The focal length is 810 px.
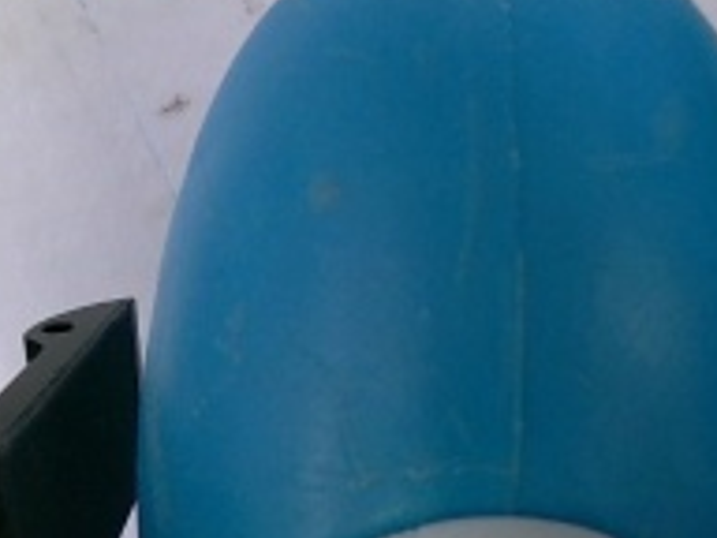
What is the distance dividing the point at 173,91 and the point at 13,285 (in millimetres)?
70

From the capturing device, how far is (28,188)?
21.3 centimetres

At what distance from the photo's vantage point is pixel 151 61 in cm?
20.3

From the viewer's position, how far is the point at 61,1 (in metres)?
0.20

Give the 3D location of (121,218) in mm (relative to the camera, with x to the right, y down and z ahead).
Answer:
(-62, -13, 215)

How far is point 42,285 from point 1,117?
45 millimetres

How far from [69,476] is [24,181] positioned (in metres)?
0.15

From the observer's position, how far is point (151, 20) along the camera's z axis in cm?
20.1

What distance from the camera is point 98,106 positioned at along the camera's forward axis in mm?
207

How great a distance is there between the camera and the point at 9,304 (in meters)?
0.22

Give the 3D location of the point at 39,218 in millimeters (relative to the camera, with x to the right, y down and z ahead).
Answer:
(-84, -13, 215)

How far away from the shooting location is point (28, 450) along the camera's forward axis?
0.241 ft

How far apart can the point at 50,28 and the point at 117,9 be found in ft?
0.06

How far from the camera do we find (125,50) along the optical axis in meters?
0.20

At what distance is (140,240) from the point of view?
216 mm

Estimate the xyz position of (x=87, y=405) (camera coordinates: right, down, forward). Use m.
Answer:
(-0.030, 0.015, 0.088)
